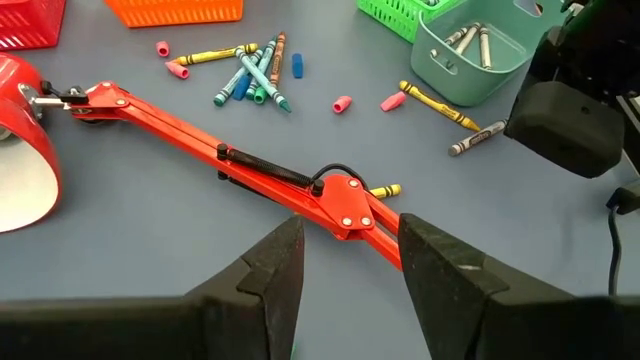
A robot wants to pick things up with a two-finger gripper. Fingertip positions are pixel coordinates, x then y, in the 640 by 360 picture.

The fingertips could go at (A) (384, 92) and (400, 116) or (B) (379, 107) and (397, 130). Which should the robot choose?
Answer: A

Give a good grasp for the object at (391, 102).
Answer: [[383, 92], [401, 116]]

